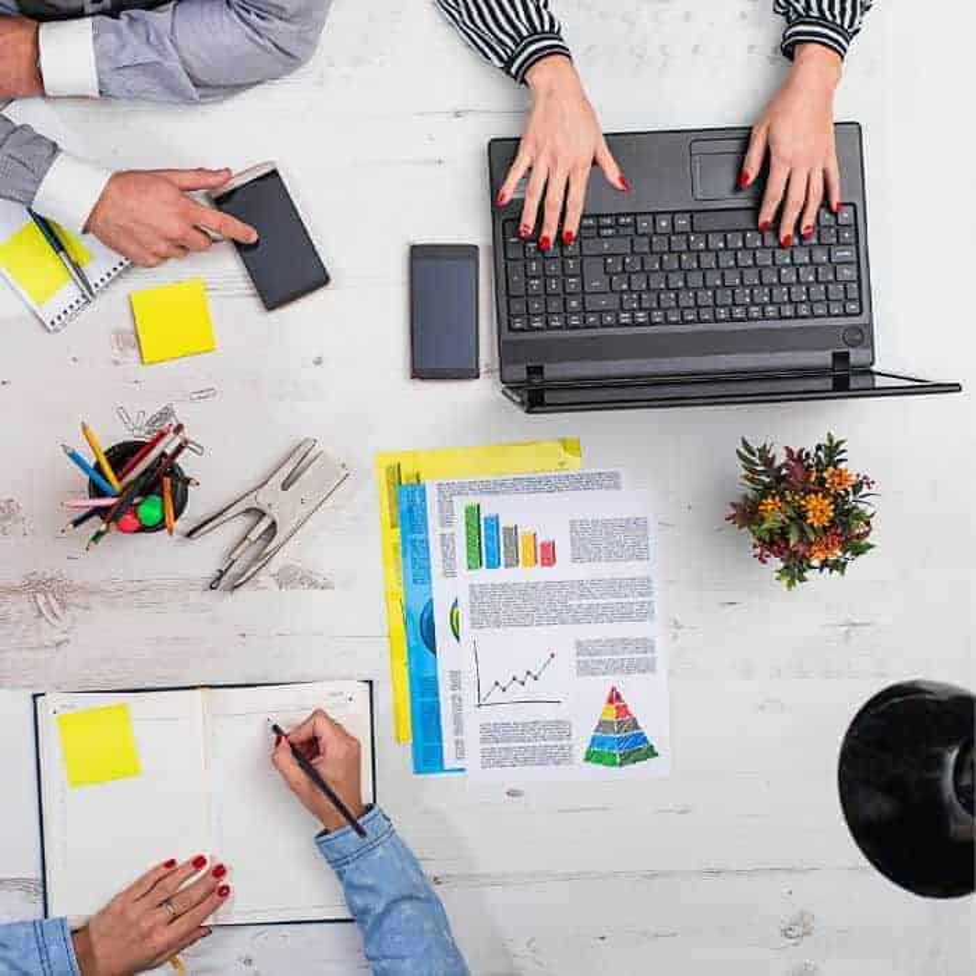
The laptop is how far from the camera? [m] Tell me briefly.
1.78 m or so.
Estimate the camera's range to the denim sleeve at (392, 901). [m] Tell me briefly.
Looks like 1.77 m.
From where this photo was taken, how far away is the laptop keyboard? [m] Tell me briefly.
Somewhere near 1.77 m.
